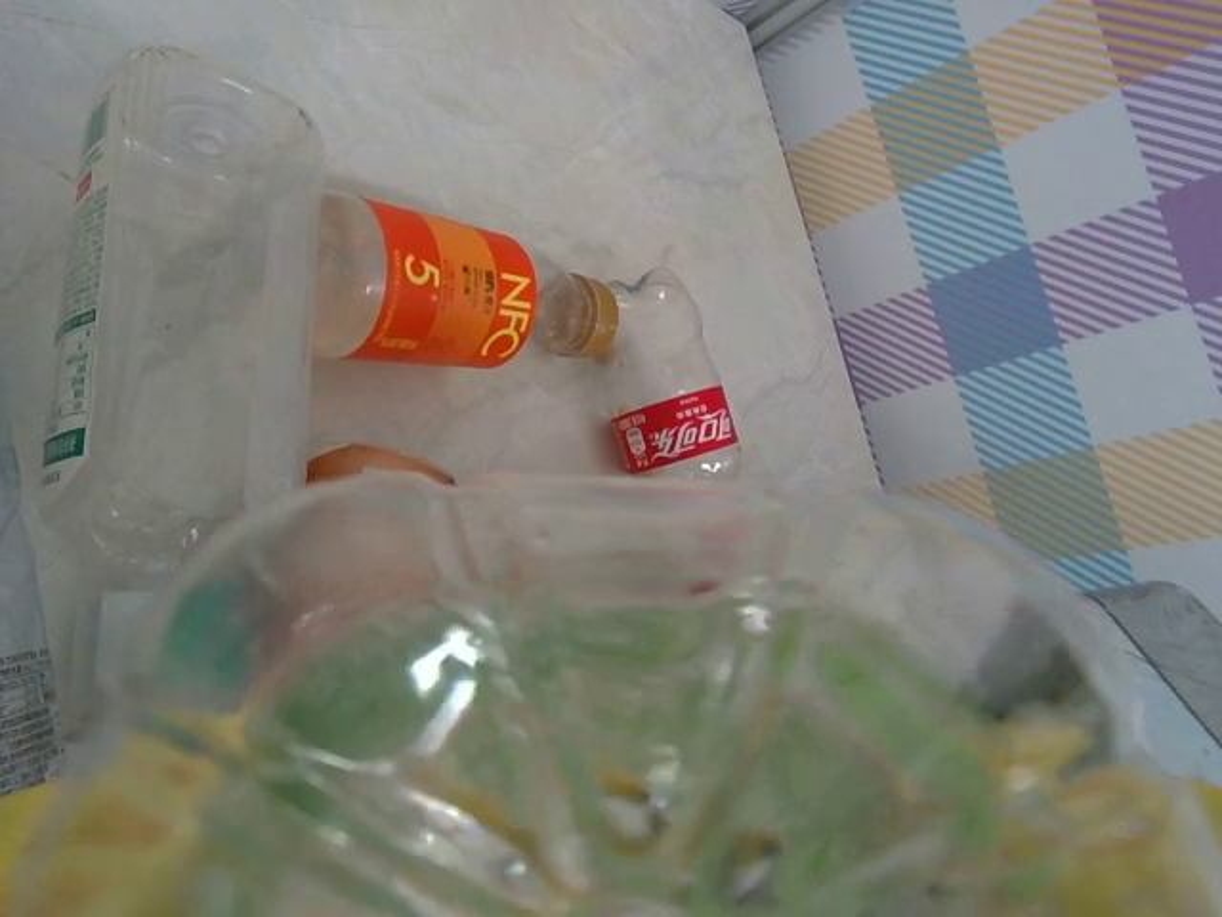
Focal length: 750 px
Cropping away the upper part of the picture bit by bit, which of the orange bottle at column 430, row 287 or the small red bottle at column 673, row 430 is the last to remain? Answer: the small red bottle
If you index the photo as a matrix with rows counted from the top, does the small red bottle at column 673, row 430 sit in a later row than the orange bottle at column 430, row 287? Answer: yes
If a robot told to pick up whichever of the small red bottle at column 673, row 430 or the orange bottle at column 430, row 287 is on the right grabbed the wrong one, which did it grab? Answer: the orange bottle
